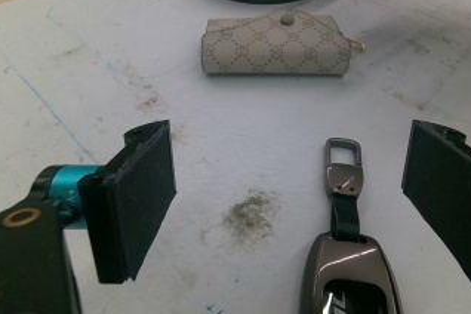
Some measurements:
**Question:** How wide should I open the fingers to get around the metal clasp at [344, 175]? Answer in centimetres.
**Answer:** 1.9 centimetres.

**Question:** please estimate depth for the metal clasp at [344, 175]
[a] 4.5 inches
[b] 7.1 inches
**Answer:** [b]

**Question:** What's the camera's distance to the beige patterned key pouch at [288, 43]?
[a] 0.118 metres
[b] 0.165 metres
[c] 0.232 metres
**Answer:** [c]

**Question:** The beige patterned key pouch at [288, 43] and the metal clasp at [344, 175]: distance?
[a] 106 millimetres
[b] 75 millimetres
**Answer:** [a]

